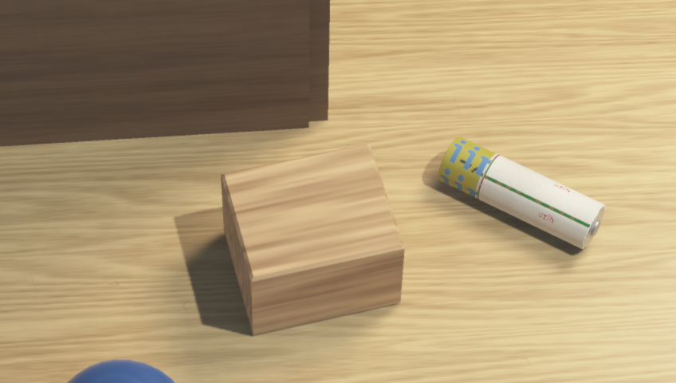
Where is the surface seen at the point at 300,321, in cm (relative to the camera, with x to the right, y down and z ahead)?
(-1.5, 5.3, 83.9)

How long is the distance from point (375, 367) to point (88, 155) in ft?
0.532

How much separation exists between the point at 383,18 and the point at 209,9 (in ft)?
0.430

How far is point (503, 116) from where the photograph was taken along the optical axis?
905mm

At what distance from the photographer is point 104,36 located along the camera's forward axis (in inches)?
32.89

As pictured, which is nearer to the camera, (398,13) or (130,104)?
(130,104)

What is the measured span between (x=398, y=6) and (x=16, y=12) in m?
0.199

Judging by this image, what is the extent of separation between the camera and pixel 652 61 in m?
0.924

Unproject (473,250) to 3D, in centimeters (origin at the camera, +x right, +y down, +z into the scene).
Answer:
(5.7, 2.5, 86.5)

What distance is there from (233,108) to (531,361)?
170mm

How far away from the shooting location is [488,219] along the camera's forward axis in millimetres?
874

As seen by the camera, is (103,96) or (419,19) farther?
(419,19)

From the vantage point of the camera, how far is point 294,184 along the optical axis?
0.829 metres

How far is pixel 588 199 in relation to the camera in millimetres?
858

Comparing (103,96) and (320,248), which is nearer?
(320,248)

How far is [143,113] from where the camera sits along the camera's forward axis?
34.69 inches

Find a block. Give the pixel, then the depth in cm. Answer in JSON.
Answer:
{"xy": [312, 238], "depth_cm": 81.4}

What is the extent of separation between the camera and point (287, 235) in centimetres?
81.5
